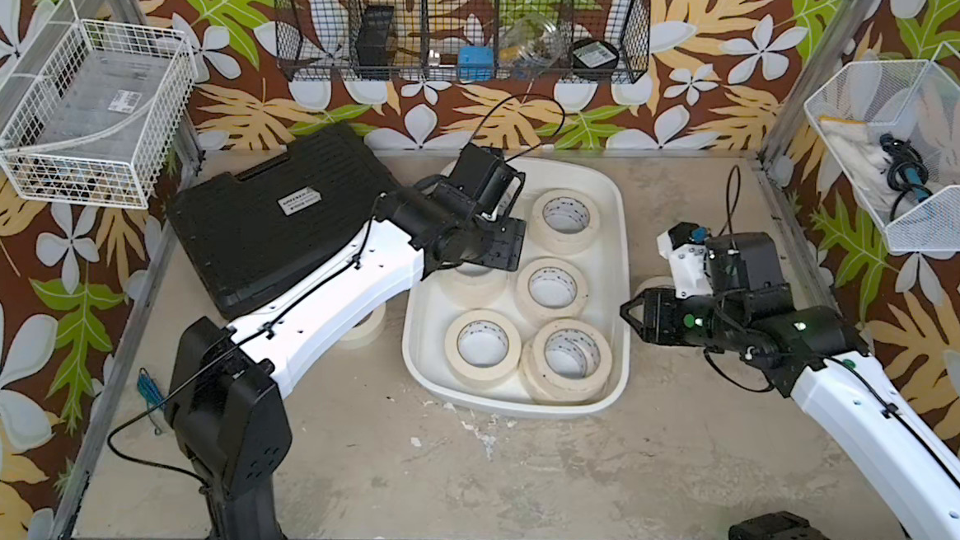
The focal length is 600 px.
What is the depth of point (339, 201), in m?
1.07
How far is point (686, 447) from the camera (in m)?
0.86
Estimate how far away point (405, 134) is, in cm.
124.8
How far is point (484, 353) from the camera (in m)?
0.95
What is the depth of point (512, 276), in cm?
101.5
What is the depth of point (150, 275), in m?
1.11
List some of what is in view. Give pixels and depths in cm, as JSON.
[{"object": "black plastic tool case", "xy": [313, 194], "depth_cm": 106.8}, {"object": "white wire basket", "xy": [96, 112], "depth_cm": 80.2}, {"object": "black wire basket", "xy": [582, 15], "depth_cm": 100.4}]
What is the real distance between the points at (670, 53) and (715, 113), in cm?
18.9
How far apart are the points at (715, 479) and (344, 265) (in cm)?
64.1
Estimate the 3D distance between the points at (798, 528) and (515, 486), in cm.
34.1
